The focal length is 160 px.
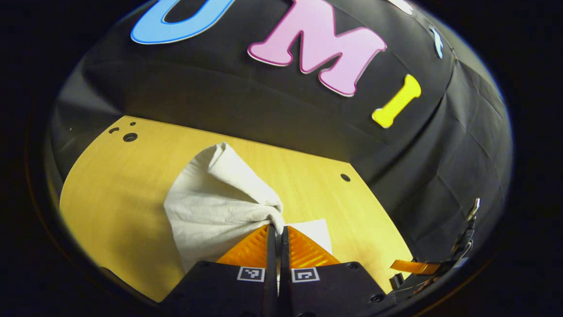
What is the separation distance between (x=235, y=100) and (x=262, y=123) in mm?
125

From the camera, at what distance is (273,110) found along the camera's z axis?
0.433m

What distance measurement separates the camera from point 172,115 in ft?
1.302

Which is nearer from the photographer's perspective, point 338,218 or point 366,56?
point 366,56

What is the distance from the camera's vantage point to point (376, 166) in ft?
2.516

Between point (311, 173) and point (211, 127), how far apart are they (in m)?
0.401

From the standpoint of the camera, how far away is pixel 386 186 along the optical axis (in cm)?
76.7

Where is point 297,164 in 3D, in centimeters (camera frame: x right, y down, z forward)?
(5.9, 2.7, 58.1)

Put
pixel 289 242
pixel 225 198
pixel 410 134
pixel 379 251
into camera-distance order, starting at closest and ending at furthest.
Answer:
1. pixel 289 242
2. pixel 225 198
3. pixel 379 251
4. pixel 410 134

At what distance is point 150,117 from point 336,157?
80.1 centimetres

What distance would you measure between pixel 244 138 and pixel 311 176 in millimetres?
290

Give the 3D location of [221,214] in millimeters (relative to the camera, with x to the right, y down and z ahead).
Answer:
(-56, 59, 130)

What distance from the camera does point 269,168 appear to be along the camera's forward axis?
0.500 metres

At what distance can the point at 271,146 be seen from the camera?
592mm

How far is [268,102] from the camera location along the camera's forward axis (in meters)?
0.406

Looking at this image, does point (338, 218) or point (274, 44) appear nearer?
point (274, 44)

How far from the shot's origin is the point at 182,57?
252 millimetres
